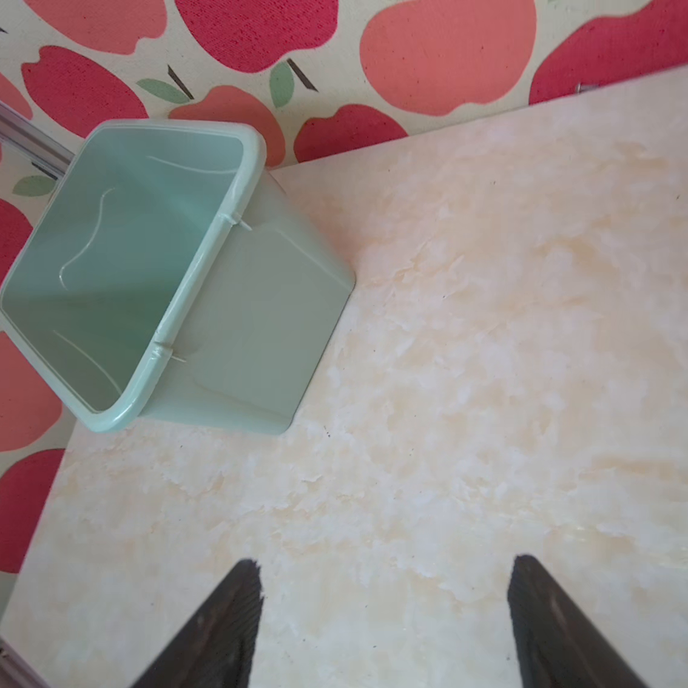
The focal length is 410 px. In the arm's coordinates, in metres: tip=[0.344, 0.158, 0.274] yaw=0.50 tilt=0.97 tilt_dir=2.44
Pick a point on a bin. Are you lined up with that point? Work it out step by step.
Bin: pixel (249, 329)
Going straight down, the gripper lands at: (543, 549)
Error right in the picture: about -0.206 m
Error up in the picture: about 0.169 m
Picture right, in the arm's axes = (cos(yaw), sin(yaw)) = (cos(0.50), sin(0.50)) = (0.878, 0.479)
Picture up, in the arm's axes = (-sin(yaw), cos(yaw)) = (-0.479, 0.878)
Move = error right * picture right + error up * picture up = -0.206 * (0.878, 0.479) + 0.169 * (-0.479, 0.878) = (-0.262, 0.050) m
Target = tip + move = (0.344, 0.158) + (-0.262, 0.050) = (0.082, 0.208) m
Distance to move = sqrt((-0.262)^2 + 0.050^2) = 0.267 m
Lined up (within 0.02 m)? 0.267 >= 0.02, so no
